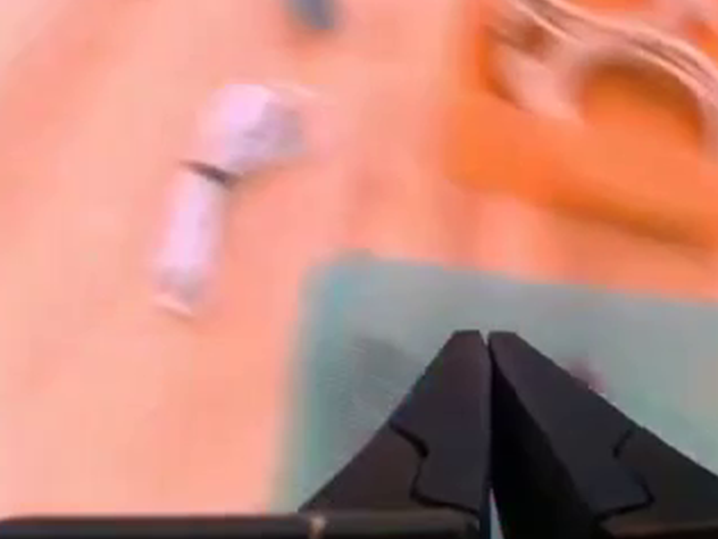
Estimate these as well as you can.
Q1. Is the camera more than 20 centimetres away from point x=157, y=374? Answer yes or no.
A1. Yes.

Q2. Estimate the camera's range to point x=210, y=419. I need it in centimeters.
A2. It's roughly 30.2 centimetres from the lens.

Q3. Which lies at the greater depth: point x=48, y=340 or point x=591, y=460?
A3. Point x=48, y=340 is the farther one.

